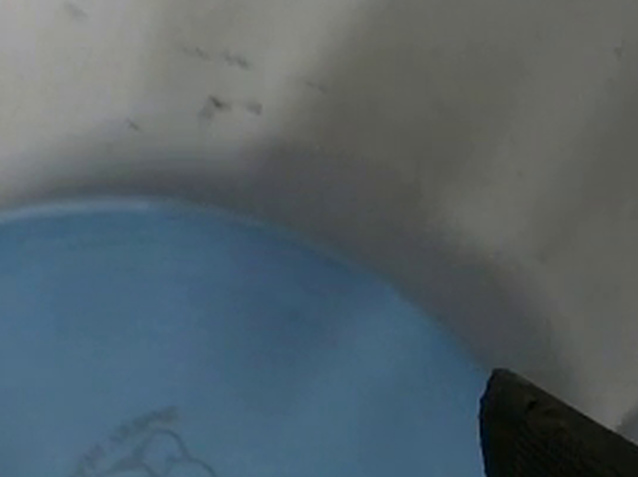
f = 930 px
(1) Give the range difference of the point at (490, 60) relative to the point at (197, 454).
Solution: -49 mm
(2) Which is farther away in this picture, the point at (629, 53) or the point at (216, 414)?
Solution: the point at (216, 414)
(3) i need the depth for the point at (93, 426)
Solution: 246 mm
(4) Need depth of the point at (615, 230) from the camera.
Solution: 215 mm
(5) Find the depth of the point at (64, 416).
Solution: 246 mm
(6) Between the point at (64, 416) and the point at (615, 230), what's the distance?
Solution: 148 mm
